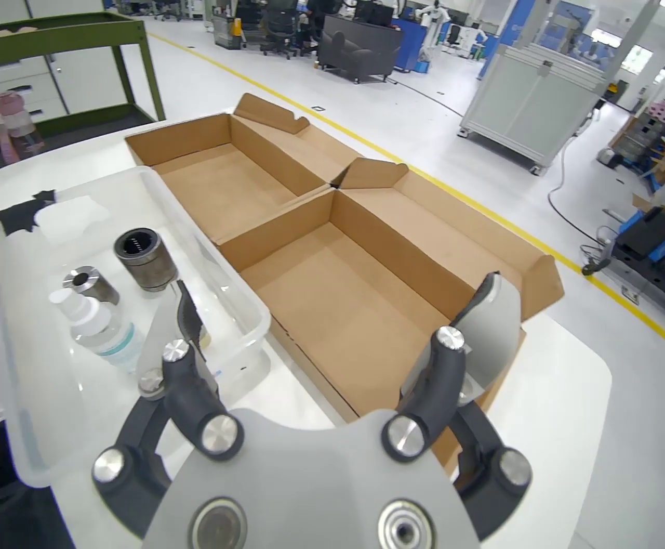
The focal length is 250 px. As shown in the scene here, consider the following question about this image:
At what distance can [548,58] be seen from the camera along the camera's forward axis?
1.943 metres

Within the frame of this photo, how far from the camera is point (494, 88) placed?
2.338 meters

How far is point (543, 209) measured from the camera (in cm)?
192.0

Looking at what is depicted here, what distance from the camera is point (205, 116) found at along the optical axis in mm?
503

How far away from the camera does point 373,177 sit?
0.467 m

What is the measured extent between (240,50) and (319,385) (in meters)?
4.899

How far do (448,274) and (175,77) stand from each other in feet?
11.082

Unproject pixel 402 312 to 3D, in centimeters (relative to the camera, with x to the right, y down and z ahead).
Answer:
(11.5, 6.9, 36.0)

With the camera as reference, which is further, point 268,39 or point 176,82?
point 268,39

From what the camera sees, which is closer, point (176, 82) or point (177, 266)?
point (177, 266)

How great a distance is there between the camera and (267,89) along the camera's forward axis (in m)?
2.627

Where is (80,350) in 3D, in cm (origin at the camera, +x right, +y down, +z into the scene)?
(-28.0, 9.9, 27.2)

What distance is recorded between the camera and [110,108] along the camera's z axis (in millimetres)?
936

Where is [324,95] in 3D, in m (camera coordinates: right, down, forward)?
(0.017, -1.944, 2.786)

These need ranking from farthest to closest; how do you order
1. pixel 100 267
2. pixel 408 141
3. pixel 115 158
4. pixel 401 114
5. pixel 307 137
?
pixel 401 114 > pixel 408 141 > pixel 307 137 > pixel 115 158 > pixel 100 267

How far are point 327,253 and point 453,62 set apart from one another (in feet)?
26.647

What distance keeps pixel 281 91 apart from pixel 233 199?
2.855 meters

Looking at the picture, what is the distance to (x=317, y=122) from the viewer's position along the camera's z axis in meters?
2.259

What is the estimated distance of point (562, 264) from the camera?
4.926ft

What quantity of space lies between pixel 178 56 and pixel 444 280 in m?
4.269

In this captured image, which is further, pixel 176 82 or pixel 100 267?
pixel 176 82

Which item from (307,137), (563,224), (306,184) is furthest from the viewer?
(563,224)

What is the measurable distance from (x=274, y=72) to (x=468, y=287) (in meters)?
3.836
